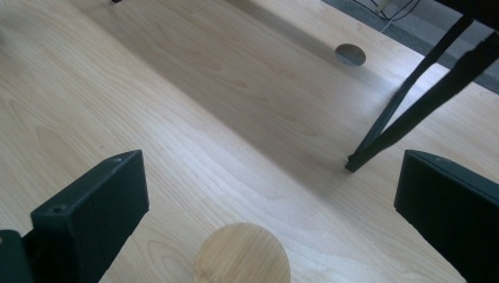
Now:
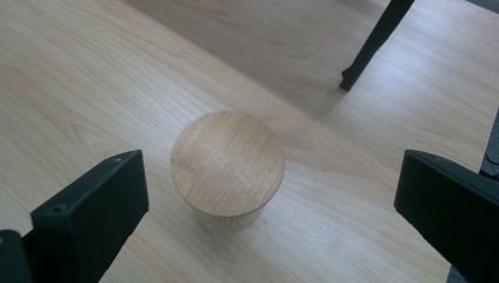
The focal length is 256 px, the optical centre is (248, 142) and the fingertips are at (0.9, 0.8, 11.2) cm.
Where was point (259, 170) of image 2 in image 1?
out of view
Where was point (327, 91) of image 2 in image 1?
[333, 171]
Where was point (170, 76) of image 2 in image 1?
[190, 148]
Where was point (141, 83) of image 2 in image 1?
[165, 154]
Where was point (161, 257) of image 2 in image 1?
out of view
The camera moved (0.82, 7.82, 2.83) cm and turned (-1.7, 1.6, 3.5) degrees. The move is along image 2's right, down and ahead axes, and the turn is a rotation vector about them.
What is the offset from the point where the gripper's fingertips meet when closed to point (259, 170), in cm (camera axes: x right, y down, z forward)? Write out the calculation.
In image 1: out of view, so can't triangulate
Estimated depth ≈ 15.2 cm
Right of the camera = (x - centre x) × depth / focal length = (259 - 248) × 15.2 / 256 = 0.7 cm
Down from the camera = (y - centre y) × depth / focal length = (170 - 142) × 15.2 / 256 = 1.7 cm
From the fingertips = (right, down, depth) - fingertips = (0.7, 1.7, 15.2) - (0.9, 0.8, 11.2) = (-0.2, 0.9, 4.0) cm
Would closing now pinch that exact spot? no
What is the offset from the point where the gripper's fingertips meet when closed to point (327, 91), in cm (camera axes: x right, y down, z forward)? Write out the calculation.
In image 1: (333, 171)
Lens distortion: small
Without the rotation = (333, 171) rotated by (1.7, -1.6, -3.5) degrees = (326, 158)
Disparity in y = 158 - 91 = 67 px
Pixels from centre = 158 - 142 = 16 px
Depth = (focal length × move down - pixels from centre × move ahead) / disparity = (256 × 7.82 - 16 × 2.83) / 67 = (2001.92 - 45.28) / 67 = 1956.64 / 67 = 29.2 cm
Right of the camera = (x - centre x) × depth / focal length = (327 - 248) × 29.2 / 256 = 9.0 cm
Down from the camera = (y - centre y) × depth / focal length = (91 - 142) × 29.2 / 256 = -5.8 cm
From the fingertips = (right, down, depth) - fingertips = (9.0, -5.8, 29.2) - (0.9, 0.8, 11.2) = (8.1, -6.6, 18.0) cm
Would closing now pinch that exact spot? no
